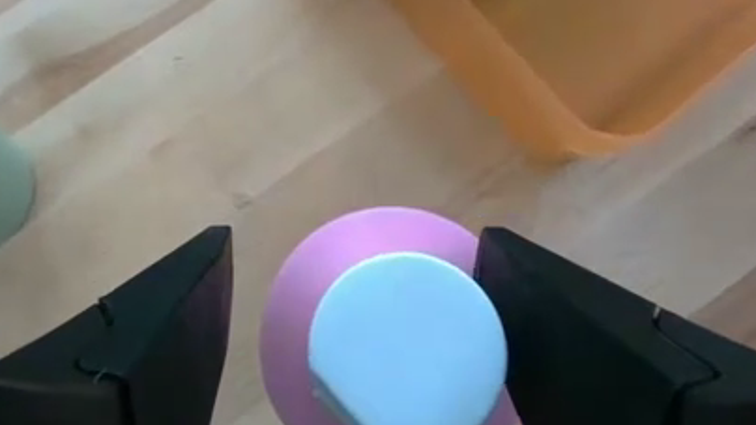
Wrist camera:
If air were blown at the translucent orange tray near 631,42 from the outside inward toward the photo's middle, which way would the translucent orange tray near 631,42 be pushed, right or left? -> Left.
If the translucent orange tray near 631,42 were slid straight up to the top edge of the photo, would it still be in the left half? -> No.
